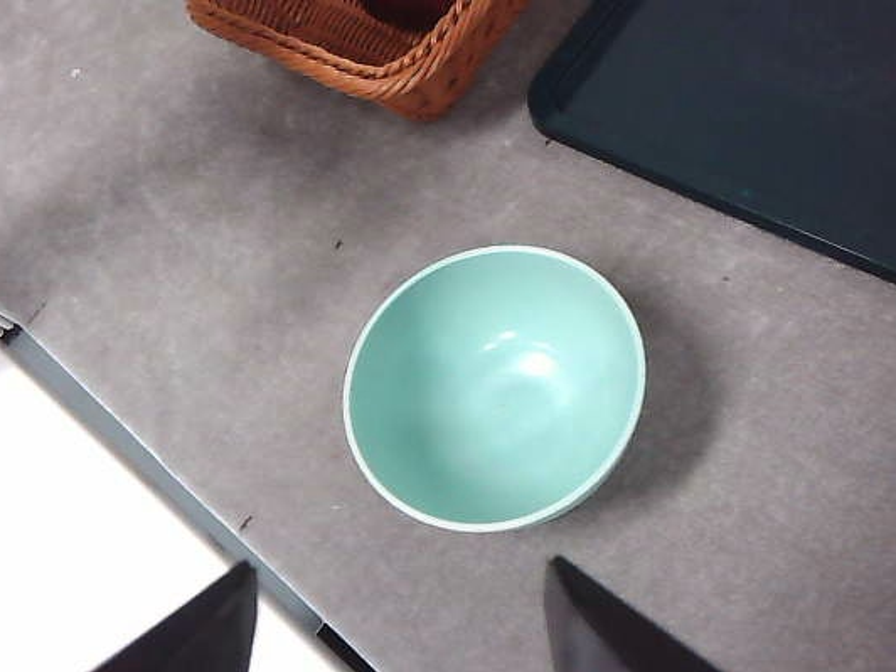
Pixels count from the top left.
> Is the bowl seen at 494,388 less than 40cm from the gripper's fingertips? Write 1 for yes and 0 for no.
1
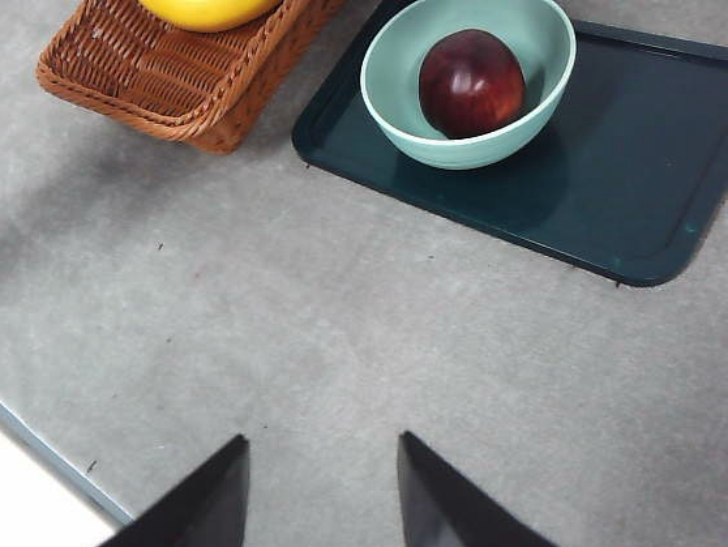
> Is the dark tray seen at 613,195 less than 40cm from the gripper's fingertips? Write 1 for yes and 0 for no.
1
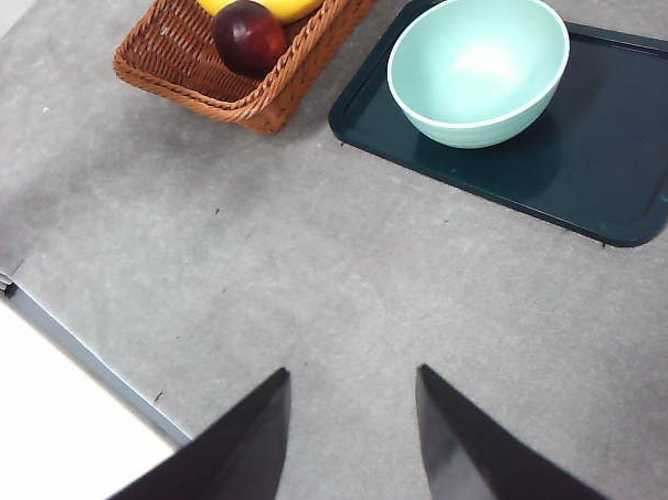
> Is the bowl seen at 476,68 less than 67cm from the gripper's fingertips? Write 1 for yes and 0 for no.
1
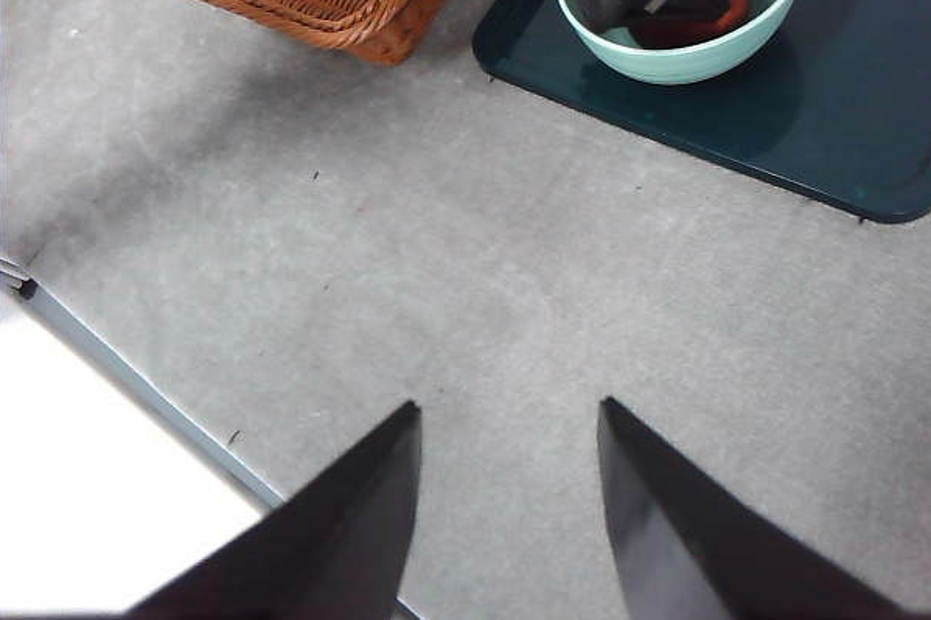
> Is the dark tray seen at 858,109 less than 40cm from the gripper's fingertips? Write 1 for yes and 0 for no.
1
